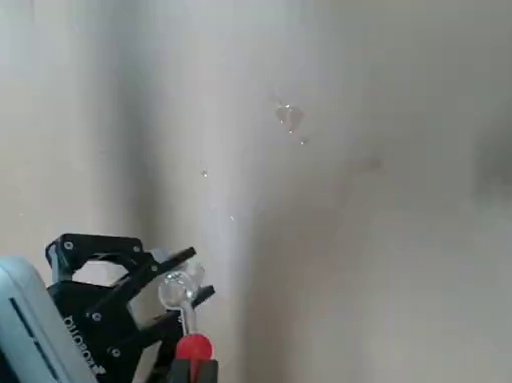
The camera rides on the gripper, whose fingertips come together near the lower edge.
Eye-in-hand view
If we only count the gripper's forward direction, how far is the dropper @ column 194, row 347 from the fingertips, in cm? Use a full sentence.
Looking down the gripper's axis, the fingertips are behind the dropper @ column 194, row 347 by 0.9 centimetres.

